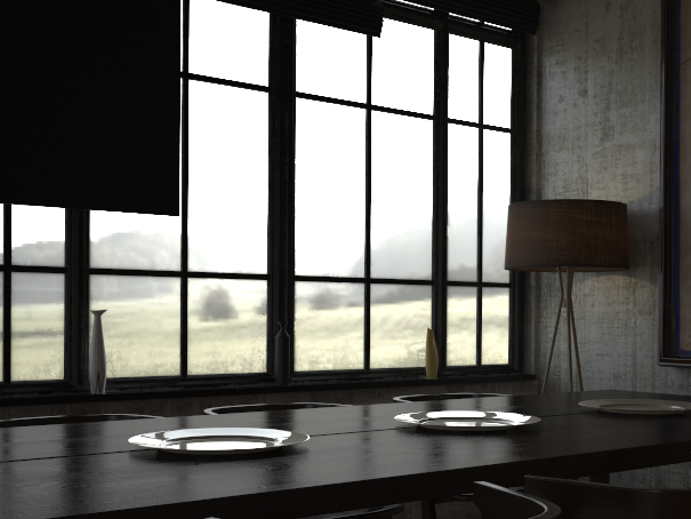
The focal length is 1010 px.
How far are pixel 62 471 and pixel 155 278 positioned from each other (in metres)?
2.79

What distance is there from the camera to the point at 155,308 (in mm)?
5281

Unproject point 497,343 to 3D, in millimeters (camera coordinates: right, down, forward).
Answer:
(1010, 557, 6663)

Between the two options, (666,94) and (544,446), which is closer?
(544,446)

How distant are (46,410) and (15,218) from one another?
91 cm

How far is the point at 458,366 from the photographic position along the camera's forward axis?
6.46 meters

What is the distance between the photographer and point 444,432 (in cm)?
336

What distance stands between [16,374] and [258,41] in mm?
2200

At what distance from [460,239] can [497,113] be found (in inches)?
35.7

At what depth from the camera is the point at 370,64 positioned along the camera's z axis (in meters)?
6.13

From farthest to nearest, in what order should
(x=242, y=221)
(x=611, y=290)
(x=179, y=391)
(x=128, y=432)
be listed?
(x=611, y=290)
(x=242, y=221)
(x=179, y=391)
(x=128, y=432)

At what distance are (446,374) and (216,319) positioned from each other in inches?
64.3

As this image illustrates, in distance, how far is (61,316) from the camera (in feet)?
16.4

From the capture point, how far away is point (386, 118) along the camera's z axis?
619 cm

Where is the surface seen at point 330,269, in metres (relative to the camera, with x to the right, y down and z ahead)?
(-0.08, 0.06, 5.91)

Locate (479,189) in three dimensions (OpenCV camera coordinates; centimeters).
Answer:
(87, -46, 661)

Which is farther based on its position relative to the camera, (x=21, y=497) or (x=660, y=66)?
(x=660, y=66)

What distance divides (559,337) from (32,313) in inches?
132

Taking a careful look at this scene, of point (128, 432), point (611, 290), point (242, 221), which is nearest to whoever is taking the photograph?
point (128, 432)

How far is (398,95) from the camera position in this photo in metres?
6.25

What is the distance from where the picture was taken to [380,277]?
612 cm

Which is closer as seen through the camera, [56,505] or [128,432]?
[56,505]

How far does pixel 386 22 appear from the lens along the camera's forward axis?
20.4ft
